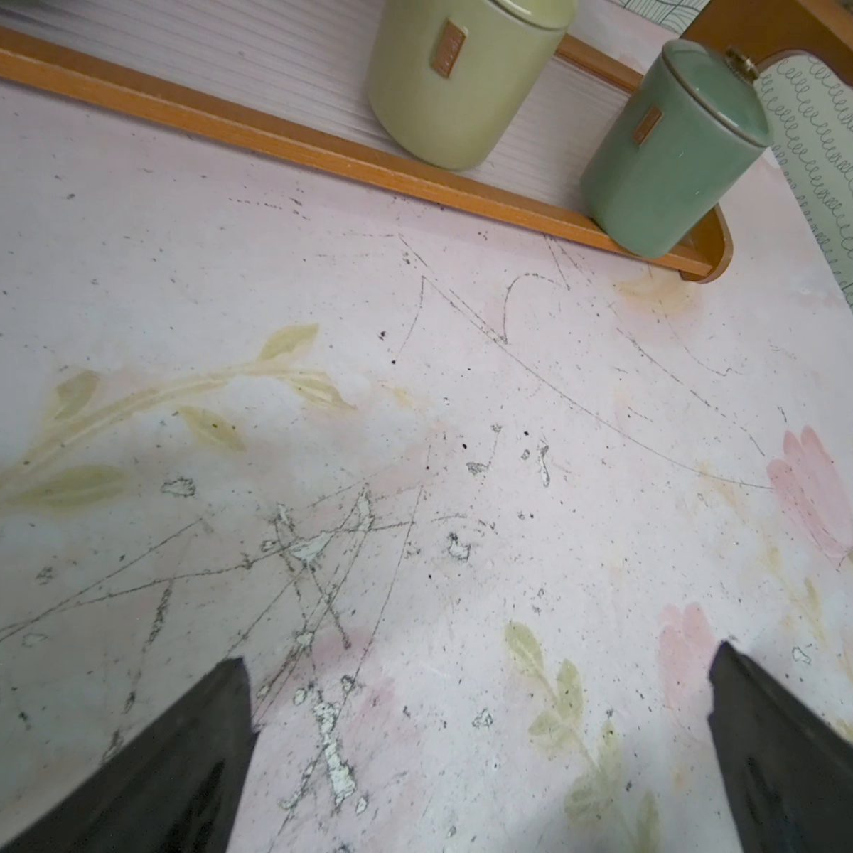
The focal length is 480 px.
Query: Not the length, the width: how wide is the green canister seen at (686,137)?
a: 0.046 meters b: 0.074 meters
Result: b: 0.074 meters
